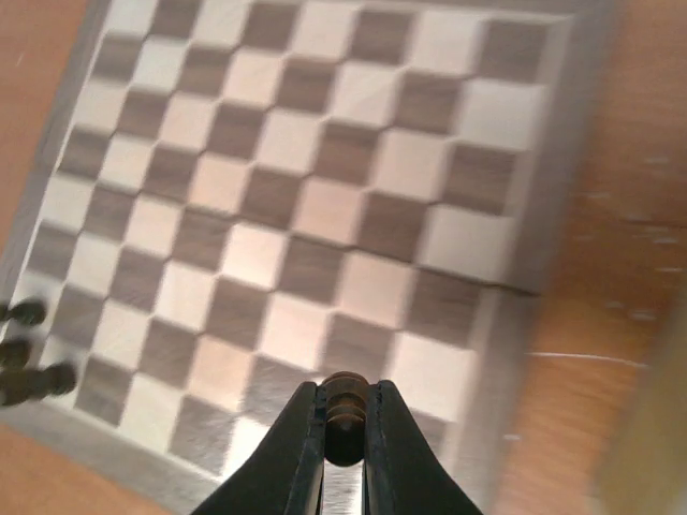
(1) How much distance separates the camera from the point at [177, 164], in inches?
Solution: About 8.7 inches
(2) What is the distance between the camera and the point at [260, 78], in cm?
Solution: About 21.5 centimeters
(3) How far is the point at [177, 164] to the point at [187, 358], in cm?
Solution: About 10.0 centimeters
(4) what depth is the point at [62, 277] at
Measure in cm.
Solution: About 23.1 centimeters
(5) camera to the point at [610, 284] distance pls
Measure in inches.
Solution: About 7.2 inches
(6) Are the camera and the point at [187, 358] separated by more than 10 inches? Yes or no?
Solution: No
